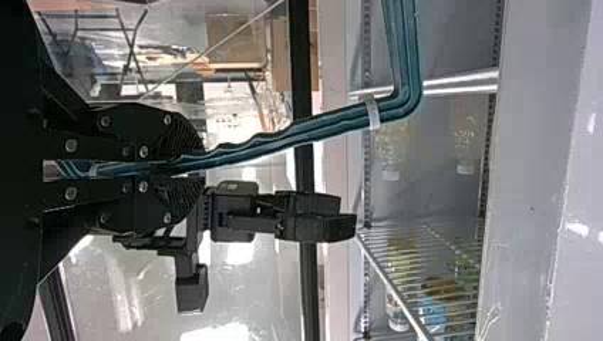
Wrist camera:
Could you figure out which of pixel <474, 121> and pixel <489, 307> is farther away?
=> Pixel <474, 121> is further away.
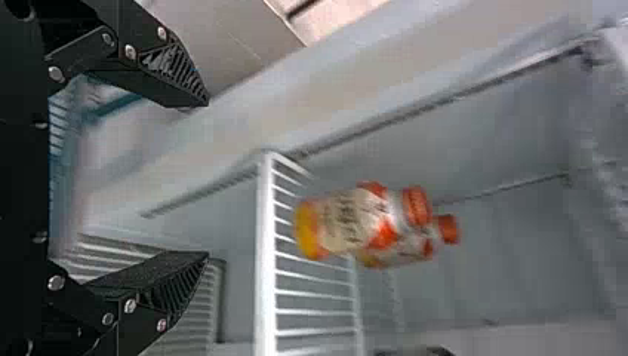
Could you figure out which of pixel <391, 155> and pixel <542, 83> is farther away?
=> Pixel <391, 155> is further away.
